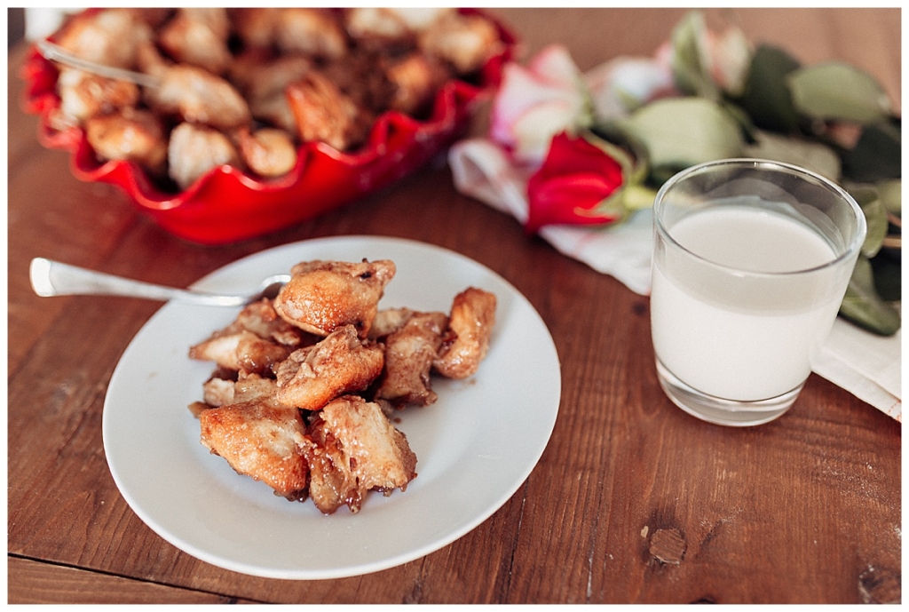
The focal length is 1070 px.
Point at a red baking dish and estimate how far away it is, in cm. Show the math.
Location: (284, 194)
Endpoints: (76, 177), (462, 132)
Size in the image = sqrt((462 - 76)^2 + (177 - 132)^2) = 389 px
Actual size: about 19.5 cm
Distance = focal length * actual size / size in the image = 1070 * 19.5 / 389 = 53.6 cm
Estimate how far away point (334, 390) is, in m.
0.420
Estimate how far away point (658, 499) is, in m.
0.429
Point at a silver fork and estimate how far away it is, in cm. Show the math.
Location: (114, 284)
Endpoints: (31, 277), (276, 294)
Size in the image = sqrt((276 - 31)^2 + (294 - 277)^2) = 246 px
Actual size: about 11.0 cm
Distance = focal length * actual size / size in the image = 1070 * 11.0 / 246 = 47.8 cm
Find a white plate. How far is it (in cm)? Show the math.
Location: (438, 433)
Endpoints: (110, 465), (557, 389)
Size in the image = sqrt((557 - 110)^2 + (465 - 389)^2) = 453 px
Actual size: about 18.0 cm
Distance = focal length * actual size / size in the image = 1070 * 18.0 / 453 = 42.5 cm
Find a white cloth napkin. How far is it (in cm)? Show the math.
Location: (634, 269)
Endpoints: (448, 160), (899, 385)
Size in the image = sqrt((899 - 448)^2 + (385 - 160)^2) = 504 px
Actual size: about 25.2 cm
Distance = focal length * actual size / size in the image = 1070 * 25.2 / 504 = 53.5 cm
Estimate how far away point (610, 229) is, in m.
0.548
